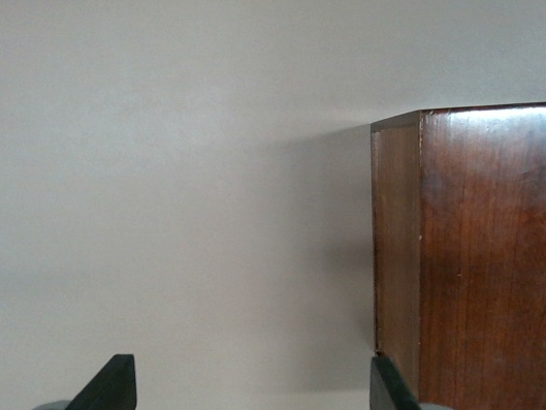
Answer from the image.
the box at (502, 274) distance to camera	36 centimeters
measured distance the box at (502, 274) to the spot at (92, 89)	55 centimeters
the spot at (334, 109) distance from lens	56 centimeters
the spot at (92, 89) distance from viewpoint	56 centimeters
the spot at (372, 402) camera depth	15 centimeters
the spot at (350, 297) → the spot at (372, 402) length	45 centimeters
